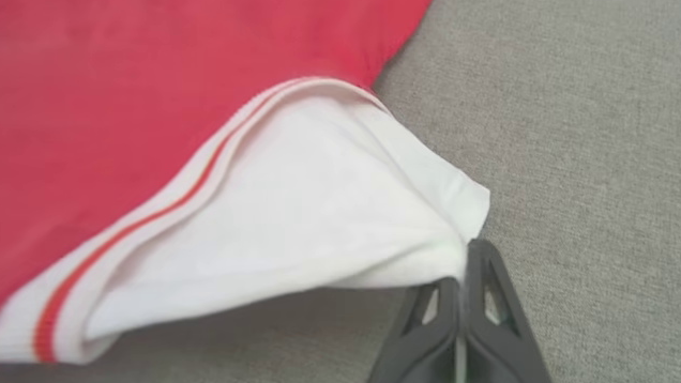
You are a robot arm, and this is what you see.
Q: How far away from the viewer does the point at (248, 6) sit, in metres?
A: 0.322 metres
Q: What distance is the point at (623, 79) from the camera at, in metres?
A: 0.263 metres
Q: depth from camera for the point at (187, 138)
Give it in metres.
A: 0.249 metres
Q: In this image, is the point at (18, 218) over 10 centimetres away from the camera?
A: Yes
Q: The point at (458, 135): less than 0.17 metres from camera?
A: No
